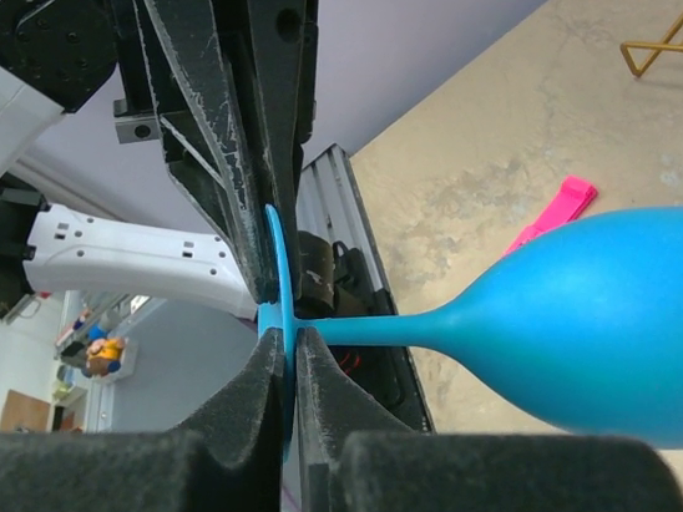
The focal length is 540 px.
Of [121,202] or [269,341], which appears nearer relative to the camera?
[269,341]

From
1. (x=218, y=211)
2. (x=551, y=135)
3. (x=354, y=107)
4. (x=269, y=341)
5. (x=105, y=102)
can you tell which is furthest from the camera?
(x=354, y=107)

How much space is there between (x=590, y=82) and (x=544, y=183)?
0.11 meters

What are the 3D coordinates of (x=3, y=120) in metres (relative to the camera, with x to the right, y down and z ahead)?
(-0.197, -0.079, 0.300)

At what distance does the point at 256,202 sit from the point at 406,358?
0.39m

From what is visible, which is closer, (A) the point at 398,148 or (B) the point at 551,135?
(B) the point at 551,135

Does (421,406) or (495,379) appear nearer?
(495,379)

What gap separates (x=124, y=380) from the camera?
0.84m

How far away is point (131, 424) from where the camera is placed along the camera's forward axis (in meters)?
0.77

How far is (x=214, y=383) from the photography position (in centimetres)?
68.9

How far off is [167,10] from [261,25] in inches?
1.04

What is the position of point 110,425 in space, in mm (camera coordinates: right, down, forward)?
(-363, 266, 810)

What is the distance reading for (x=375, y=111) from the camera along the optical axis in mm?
729

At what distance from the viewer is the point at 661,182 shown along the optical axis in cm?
44.9

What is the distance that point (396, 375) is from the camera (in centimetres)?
51.4

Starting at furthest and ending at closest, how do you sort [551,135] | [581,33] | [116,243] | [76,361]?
[76,361]
[581,33]
[551,135]
[116,243]

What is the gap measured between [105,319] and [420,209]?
0.66m

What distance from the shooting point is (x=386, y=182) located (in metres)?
0.66

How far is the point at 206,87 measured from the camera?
0.511 ft

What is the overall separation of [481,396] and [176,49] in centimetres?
38.9

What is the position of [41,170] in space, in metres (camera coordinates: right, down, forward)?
(-0.399, -0.115, 0.691)

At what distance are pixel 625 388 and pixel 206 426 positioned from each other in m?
0.12

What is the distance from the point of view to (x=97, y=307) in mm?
1067
